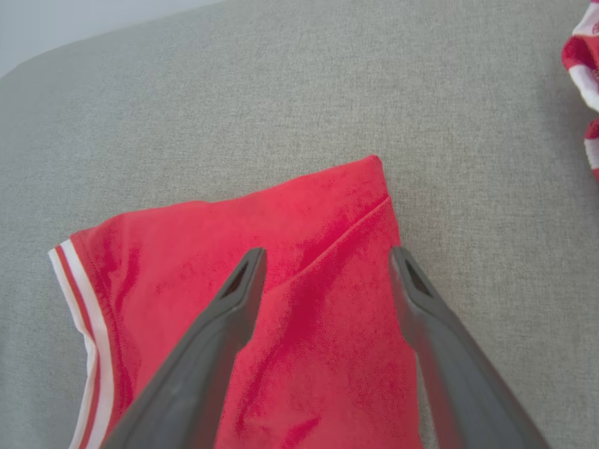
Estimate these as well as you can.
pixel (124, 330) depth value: 7.6 in
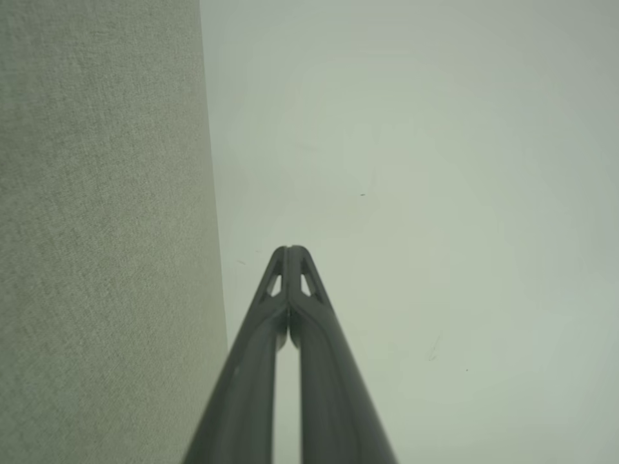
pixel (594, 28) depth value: 16.3 in
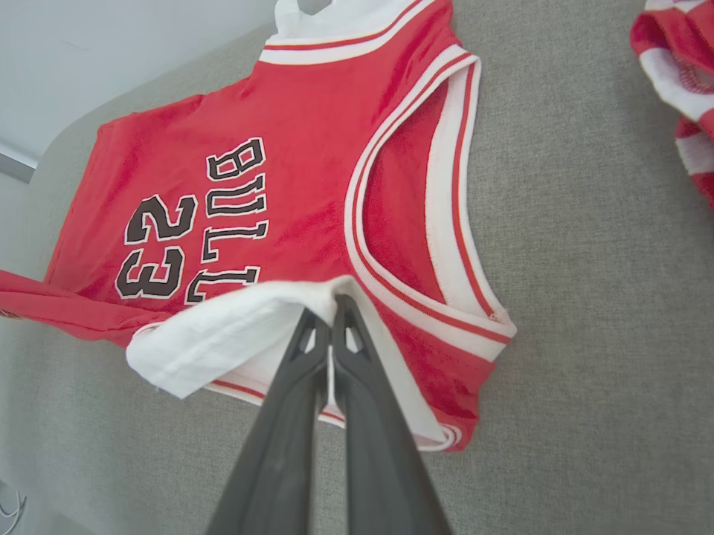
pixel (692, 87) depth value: 4.7 in
